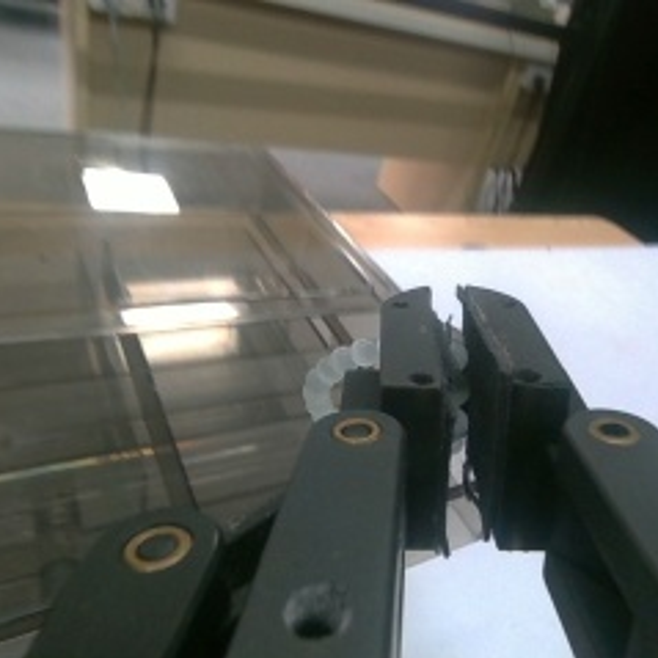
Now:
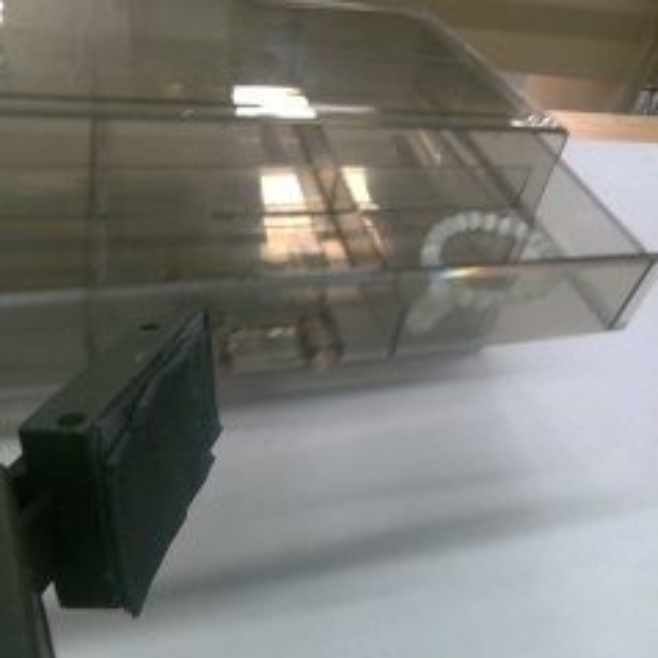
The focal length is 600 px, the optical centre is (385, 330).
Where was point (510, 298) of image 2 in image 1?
hidden
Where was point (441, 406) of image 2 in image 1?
hidden
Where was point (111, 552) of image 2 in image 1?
on the gripper
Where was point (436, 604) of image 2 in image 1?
out of view
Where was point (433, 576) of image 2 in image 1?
out of view
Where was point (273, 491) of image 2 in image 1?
out of view
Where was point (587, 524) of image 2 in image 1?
out of view
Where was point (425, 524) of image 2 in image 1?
out of view
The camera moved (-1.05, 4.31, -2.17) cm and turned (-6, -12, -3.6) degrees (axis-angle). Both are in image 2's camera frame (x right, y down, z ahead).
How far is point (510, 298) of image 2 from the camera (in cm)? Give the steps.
In image 1: hidden, so can't triangulate
Depth ~ 15.5 cm
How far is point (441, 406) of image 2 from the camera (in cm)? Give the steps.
In image 1: hidden, so can't triangulate
Depth ~ 24.4 cm
